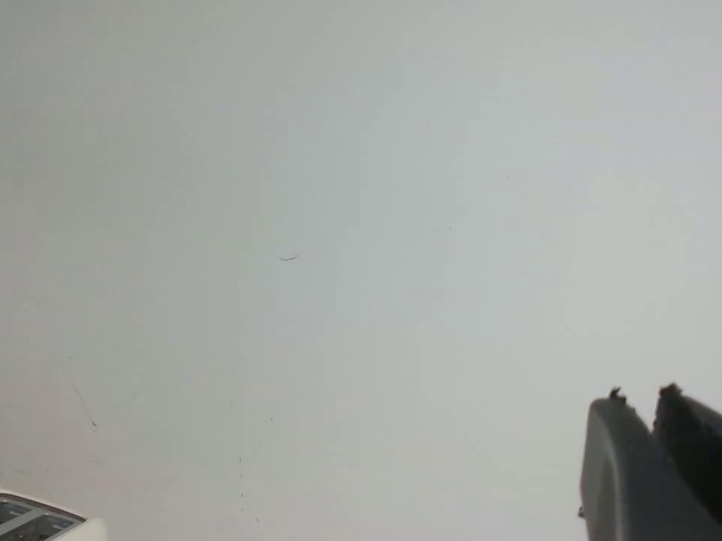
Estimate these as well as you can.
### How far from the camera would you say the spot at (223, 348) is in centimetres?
Around 85.2 cm.

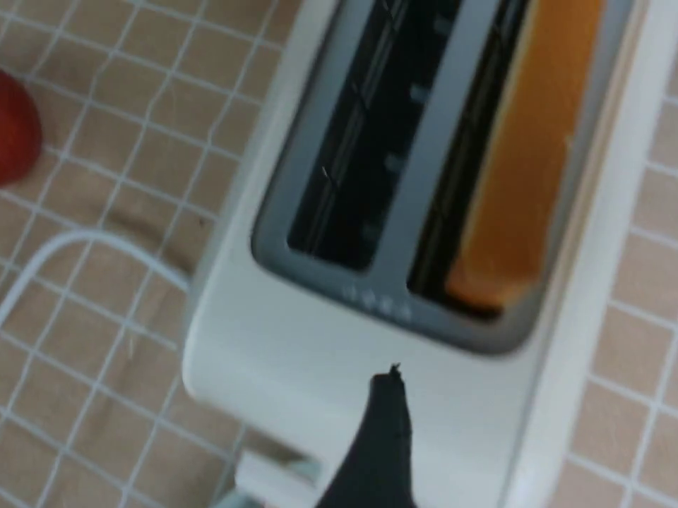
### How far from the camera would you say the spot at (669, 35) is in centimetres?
Around 20.1 cm.

